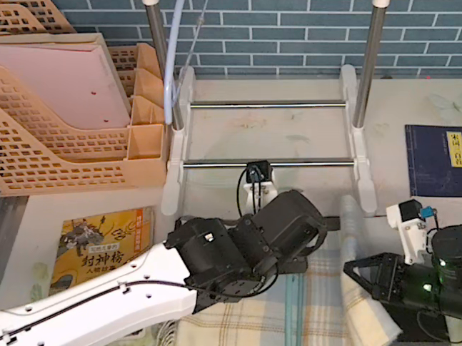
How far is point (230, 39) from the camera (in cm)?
118.8
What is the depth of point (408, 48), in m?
1.20
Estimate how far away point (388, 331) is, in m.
0.75
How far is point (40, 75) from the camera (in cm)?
89.4
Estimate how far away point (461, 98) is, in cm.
121.2
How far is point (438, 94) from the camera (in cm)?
121.6
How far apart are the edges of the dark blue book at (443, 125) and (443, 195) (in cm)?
16.8
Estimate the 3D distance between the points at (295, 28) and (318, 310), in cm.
59.8
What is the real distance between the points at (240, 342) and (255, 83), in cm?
60.8
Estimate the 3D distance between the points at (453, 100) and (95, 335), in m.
0.96
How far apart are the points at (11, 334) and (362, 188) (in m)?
0.71
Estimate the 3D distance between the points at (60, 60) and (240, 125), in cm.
40.8
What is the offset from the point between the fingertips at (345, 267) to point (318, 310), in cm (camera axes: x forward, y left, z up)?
7.2, 3.5, -9.1
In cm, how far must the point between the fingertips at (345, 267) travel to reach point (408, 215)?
12.6
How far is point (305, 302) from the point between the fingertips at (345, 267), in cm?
13.0
